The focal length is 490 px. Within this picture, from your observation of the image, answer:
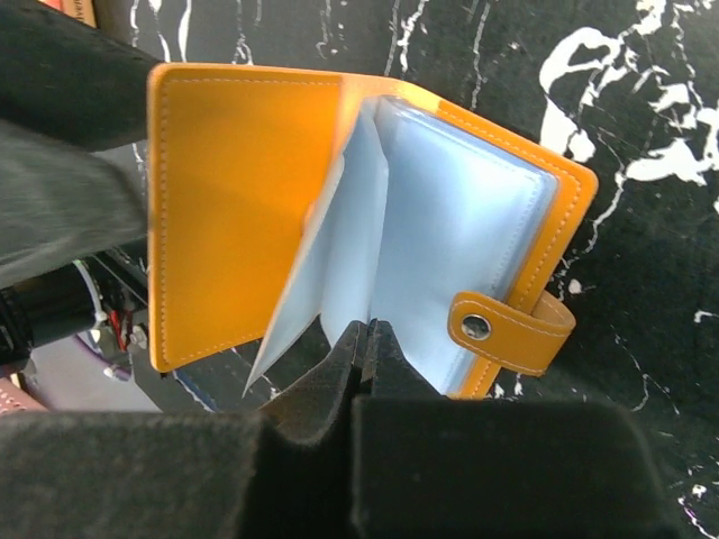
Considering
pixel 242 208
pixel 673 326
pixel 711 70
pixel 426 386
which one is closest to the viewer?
pixel 426 386

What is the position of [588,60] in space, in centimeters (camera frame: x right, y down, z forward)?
(6.3, -5.7, 12.9)

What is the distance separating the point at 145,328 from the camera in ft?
1.243

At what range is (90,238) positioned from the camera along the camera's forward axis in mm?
83

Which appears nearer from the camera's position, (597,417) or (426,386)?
(597,417)

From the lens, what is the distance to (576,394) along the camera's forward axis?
160mm

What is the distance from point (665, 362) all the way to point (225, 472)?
0.146 m

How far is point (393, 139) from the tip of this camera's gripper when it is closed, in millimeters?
62

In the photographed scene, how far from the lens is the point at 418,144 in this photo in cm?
15.5

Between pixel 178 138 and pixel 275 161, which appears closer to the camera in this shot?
pixel 178 138

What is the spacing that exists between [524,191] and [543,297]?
0.110 feet

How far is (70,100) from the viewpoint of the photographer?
0.137 metres

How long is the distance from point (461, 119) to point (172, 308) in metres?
0.111

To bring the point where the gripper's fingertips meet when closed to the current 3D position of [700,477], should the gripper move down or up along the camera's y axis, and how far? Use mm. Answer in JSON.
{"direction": "down", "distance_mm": 45}

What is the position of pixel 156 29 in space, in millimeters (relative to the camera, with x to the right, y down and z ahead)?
(-105, -124, 260)

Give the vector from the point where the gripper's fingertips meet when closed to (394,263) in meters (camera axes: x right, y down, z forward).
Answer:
(0.010, -0.021, 0.021)

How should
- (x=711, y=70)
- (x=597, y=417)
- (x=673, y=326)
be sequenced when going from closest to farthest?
1. (x=597, y=417)
2. (x=711, y=70)
3. (x=673, y=326)

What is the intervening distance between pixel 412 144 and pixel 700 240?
87mm

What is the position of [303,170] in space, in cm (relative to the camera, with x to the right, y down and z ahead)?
(-1.8, -3.3, 16.4)

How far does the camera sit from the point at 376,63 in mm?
176

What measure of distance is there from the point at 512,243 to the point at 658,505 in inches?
4.91

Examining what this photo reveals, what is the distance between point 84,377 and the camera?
540 millimetres

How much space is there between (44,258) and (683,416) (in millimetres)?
166

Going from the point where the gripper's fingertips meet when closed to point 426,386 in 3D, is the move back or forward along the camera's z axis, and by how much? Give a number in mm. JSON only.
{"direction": "back", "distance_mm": 59}

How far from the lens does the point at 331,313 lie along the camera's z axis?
0.556 ft

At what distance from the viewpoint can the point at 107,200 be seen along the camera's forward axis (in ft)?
0.264
